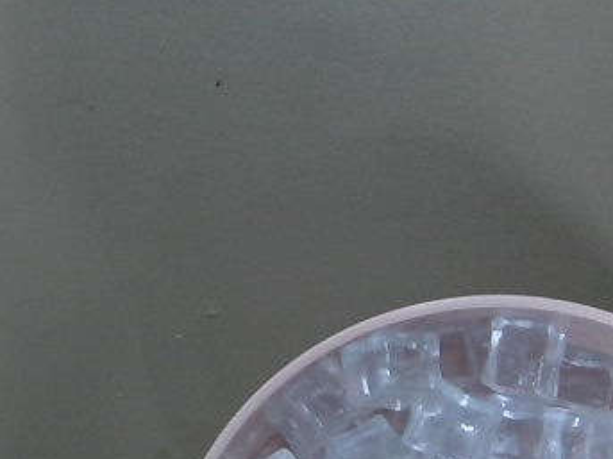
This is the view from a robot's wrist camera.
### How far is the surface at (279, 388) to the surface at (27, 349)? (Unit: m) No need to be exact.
roughly 0.15m

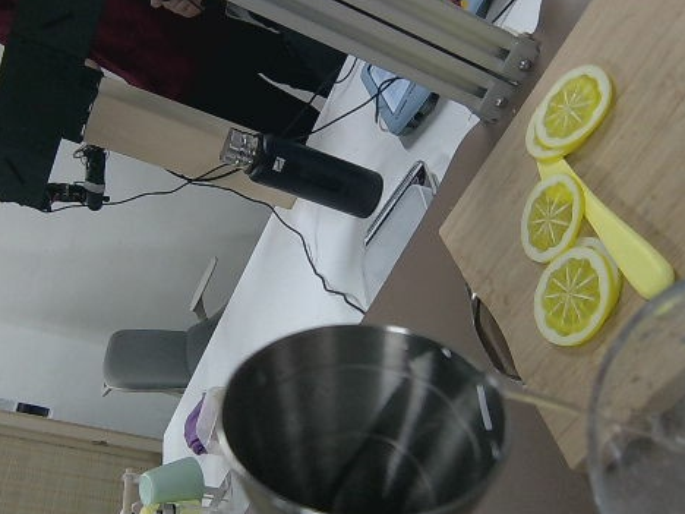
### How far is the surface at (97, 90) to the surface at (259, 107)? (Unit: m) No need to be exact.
roughly 0.65m

